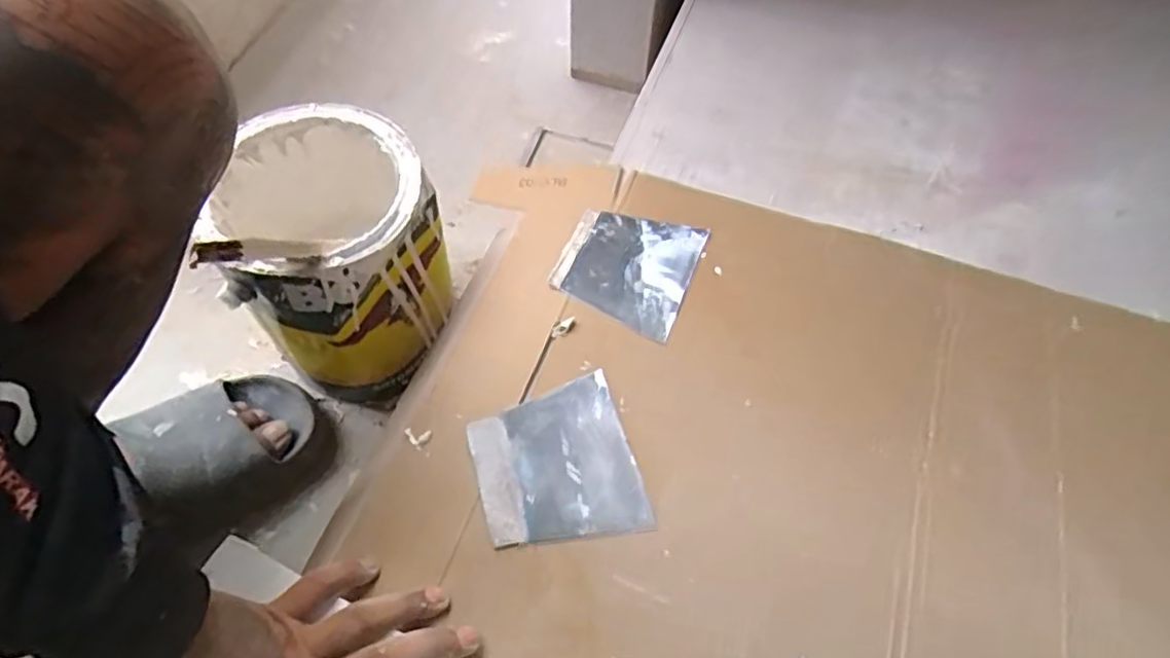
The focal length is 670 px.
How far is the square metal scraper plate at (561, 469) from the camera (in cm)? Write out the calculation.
Endpoints: (580, 376), (635, 533)
True span ≈ 10.9 cm
Span in the image = √((635 − 580)² + (533 − 376)²) = 166 px
Distance from the camera = focal length × true span / span in the image = 670 × 10.9 / 166 = 44.0 cm
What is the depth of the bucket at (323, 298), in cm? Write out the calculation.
Endpoints: (338, 104), (340, 401)
True span ≈ 25.4 cm
Span in the image = √((340 − 338)² + (401 − 104)²) = 297 px
Distance from the camera = focal length × true span / span in the image = 670 × 25.4 / 297 = 57.3 cm
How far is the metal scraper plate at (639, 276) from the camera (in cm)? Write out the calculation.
Endpoints: (568, 240), (688, 289)
True span ≈ 10.1 cm
Span in the image = √((688 − 568)² + (289 − 240)²) = 130 px
Distance from the camera = focal length × true span / span in the image = 670 × 10.1 / 130 = 52.1 cm
